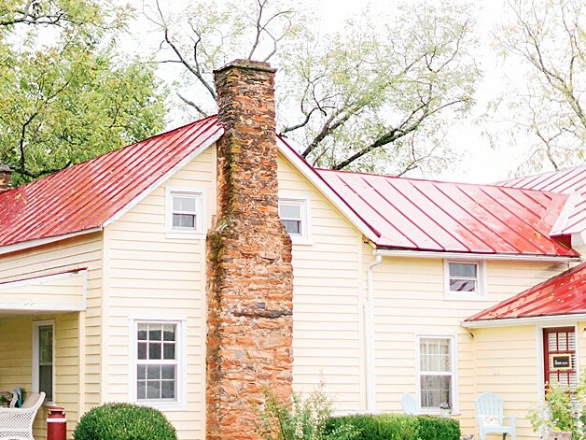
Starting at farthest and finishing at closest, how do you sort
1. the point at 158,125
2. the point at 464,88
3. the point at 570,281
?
the point at 464,88
the point at 158,125
the point at 570,281

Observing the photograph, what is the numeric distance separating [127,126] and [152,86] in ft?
6.55

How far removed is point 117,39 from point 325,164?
28.7 feet

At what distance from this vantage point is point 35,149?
2798 centimetres

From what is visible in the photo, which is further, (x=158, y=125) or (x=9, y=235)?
(x=158, y=125)

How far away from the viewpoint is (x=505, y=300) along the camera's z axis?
22626mm

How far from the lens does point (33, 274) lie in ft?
67.4

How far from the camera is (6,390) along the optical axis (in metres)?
20.9

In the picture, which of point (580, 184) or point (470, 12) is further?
point (470, 12)

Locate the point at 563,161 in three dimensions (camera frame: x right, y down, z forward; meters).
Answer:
(8.18, -1.78, 36.02)

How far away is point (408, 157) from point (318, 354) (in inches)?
675

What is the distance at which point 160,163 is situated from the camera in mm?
19635

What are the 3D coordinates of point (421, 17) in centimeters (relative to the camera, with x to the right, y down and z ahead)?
(391, -619, 3610)

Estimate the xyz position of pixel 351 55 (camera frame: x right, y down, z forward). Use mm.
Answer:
(1778, -5033, 35997)

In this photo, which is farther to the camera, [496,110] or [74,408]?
[496,110]

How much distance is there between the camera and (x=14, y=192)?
25.4m

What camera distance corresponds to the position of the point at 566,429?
16.3 m

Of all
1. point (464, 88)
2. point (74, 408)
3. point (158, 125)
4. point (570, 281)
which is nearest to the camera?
point (74, 408)

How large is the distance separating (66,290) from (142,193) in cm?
199

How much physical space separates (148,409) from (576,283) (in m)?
8.76

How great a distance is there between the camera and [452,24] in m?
36.0

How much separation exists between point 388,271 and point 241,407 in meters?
4.52

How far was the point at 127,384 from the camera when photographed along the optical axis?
60.2ft
